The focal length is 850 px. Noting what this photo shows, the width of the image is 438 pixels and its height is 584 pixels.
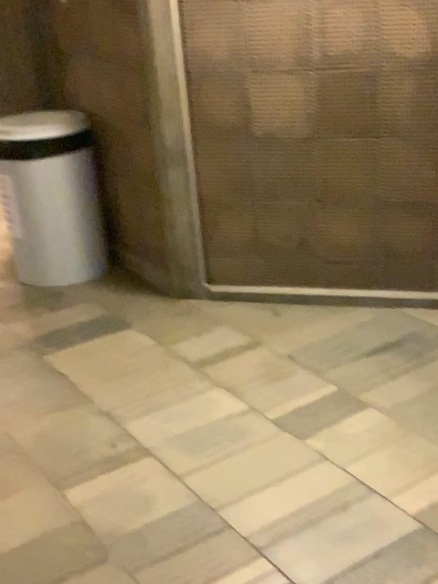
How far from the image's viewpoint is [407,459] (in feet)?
8.05

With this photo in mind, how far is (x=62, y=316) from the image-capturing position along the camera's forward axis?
365 cm

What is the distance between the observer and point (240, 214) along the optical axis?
3.56m

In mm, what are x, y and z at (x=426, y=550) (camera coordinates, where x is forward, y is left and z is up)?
(2083, -525, -656)

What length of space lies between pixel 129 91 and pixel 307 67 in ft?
2.63

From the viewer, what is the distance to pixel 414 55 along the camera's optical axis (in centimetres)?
309

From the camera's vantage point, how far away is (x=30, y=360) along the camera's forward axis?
129 inches

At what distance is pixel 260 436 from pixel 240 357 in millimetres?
556

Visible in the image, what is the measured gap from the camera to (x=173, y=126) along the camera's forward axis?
11.3 feet

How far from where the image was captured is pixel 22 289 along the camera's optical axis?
3985mm

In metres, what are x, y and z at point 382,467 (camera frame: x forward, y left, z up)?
(2.43, -0.48, -0.51)

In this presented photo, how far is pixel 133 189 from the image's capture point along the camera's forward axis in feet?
12.5

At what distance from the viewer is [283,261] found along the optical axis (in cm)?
359

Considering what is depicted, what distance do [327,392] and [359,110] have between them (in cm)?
111

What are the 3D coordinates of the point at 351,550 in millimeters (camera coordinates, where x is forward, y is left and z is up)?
(2111, -337, -661)
